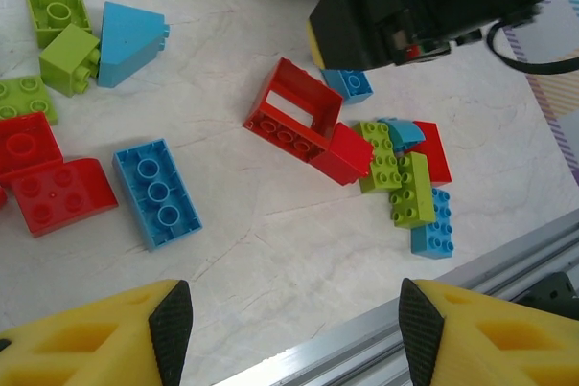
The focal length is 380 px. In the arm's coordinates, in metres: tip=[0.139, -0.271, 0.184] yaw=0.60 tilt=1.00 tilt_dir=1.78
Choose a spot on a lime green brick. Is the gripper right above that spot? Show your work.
Lime green brick: pixel (411, 202)
Spot straight below the gripper: (151, 321)
Gap right in the image ≈ 0.199 m
Gap up in the image ≈ 0.096 m
Image right, in the arm's axes = (cos(yaw), sin(yaw)) = (cos(0.60), sin(0.60)) = (0.825, 0.565)
Image up, in the arm's axes = (-sin(yaw), cos(yaw)) = (-0.565, 0.825)
Move = gap right * image right + gap up * image up = 0.199 * (0.825, 0.565) + 0.096 * (-0.565, 0.825) = (0.110, 0.192) m
Goal = tip + move = (0.139, -0.271) + (0.110, 0.192) = (0.249, -0.079) m
Distance to move = sqrt(0.110^2 + 0.192^2) = 0.221 m
Lined up (within 0.02 m)? 0.221 >= 0.02, so no
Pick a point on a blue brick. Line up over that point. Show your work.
Blue brick: pixel (162, 207)
Spot straight below the gripper: (151, 321)
Gap right in the image ≈ -0.008 m, after correcting for the viewing angle (in raw pixels, the point is right of the landing spot)
Gap up in the image ≈ 0.063 m
Image right, in the arm's axes = (cos(yaw), sin(yaw)) = (cos(0.60), sin(0.60)) = (0.825, 0.565)
Image up, in the arm's axes = (-sin(yaw), cos(yaw)) = (-0.565, 0.825)
Move = gap right * image right + gap up * image up = -0.008 * (0.825, 0.565) + 0.063 * (-0.565, 0.825) = (-0.042, 0.047) m
Goal = tip + move = (0.139, -0.271) + (-0.042, 0.047) = (0.097, -0.224) m
Distance to move = sqrt((-0.042)^2 + 0.047^2) = 0.063 m
Lined up already (within 0.02 m)? 0.063 >= 0.02, so no
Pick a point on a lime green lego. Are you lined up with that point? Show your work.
Lime green lego: pixel (71, 58)
Spot straight below the gripper: (151, 321)
Gap right in the image ≈ -0.074 m
Gap up in the image ≈ 0.143 m
Image right, in the arm's axes = (cos(yaw), sin(yaw)) = (cos(0.60), sin(0.60)) = (0.825, 0.565)
Image up, in the arm's axes = (-sin(yaw), cos(yaw)) = (-0.565, 0.825)
Move = gap right * image right + gap up * image up = -0.074 * (0.825, 0.565) + 0.143 * (-0.565, 0.825) = (-0.142, 0.076) m
Goal = tip + move = (0.139, -0.271) + (-0.142, 0.076) = (-0.003, -0.195) m
Distance to move = sqrt((-0.142)^2 + 0.076^2) = 0.161 m
Lined up (within 0.02 m)? 0.161 >= 0.02, so no
